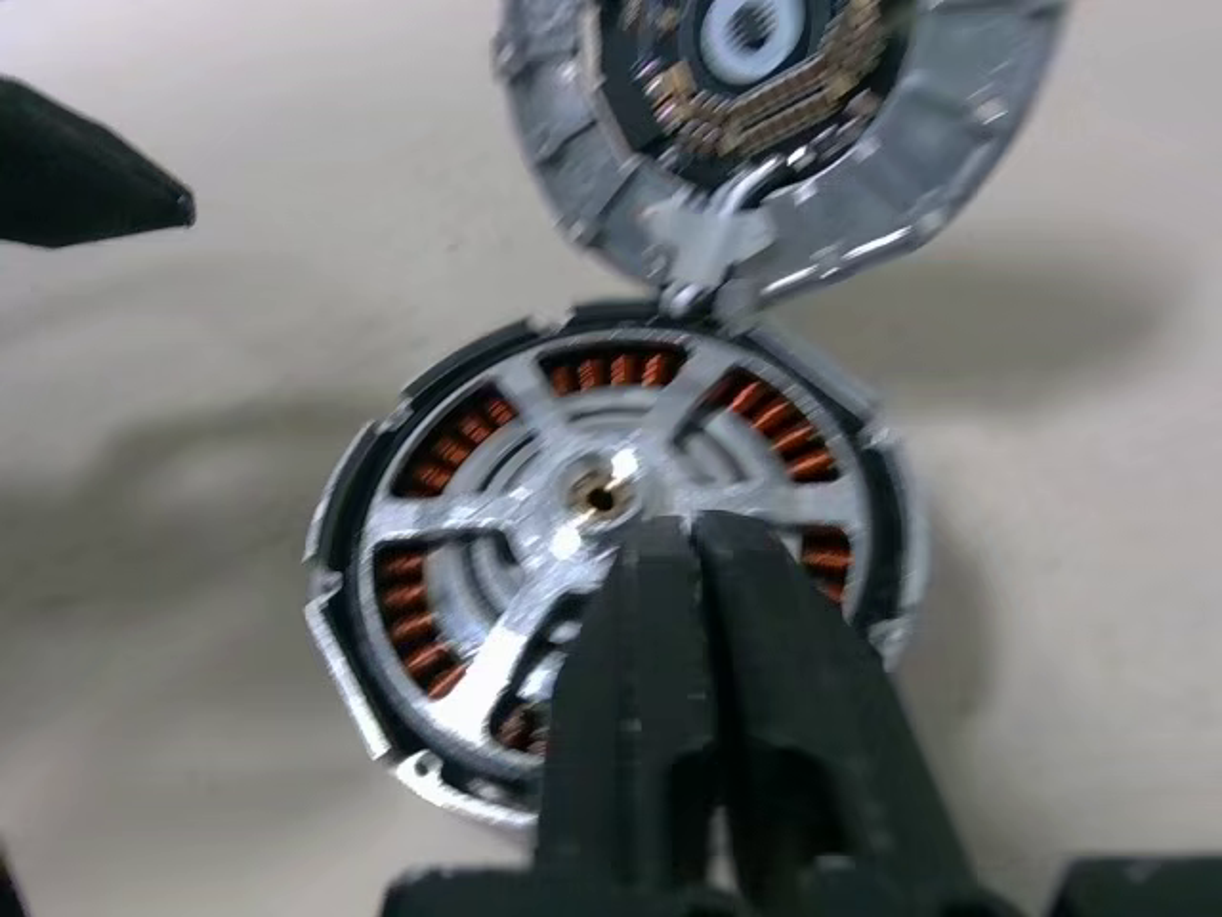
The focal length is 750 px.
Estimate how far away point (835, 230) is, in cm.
12.1
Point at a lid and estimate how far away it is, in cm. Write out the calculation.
Pixel: (745, 151)
Edges: (527, 157), (999, 157)
Size in the image = 999 - 527 = 472 px
Real size ≈ 7.6 cm
Distance from the camera = focal length · real size / size in the image = 750 · 7.6 / 472 = 12.1 cm
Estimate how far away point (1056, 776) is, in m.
0.114
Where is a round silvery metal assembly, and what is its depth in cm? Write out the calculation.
Pixel: (478, 514)
Edges: (328, 661), (872, 416)
Size in the image = √((872 - 328)² + (661 - 416)²) = 597 px
Real size ≈ 8.8 cm
Distance from the camera = focal length · real size / size in the image = 750 · 8.8 / 597 = 11.1 cm
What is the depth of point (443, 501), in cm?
11.7
